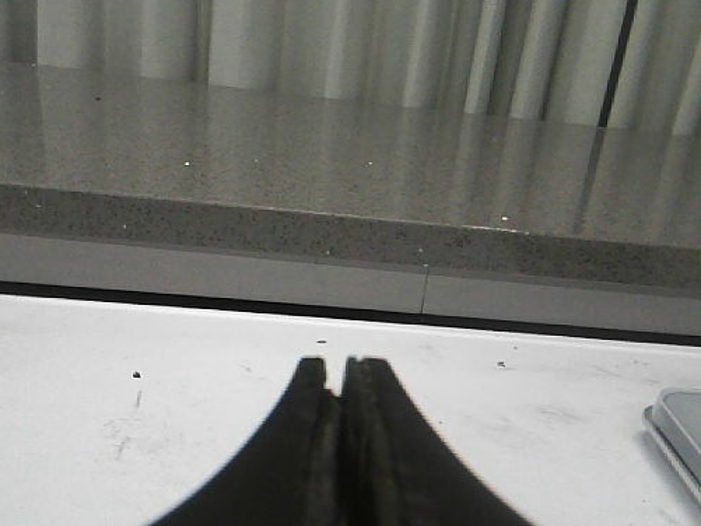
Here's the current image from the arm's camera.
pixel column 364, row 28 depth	44.6 inches
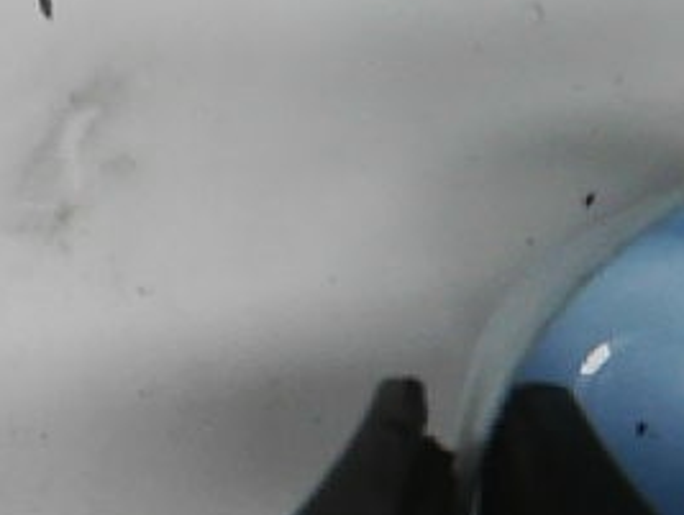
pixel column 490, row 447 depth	4.5 inches
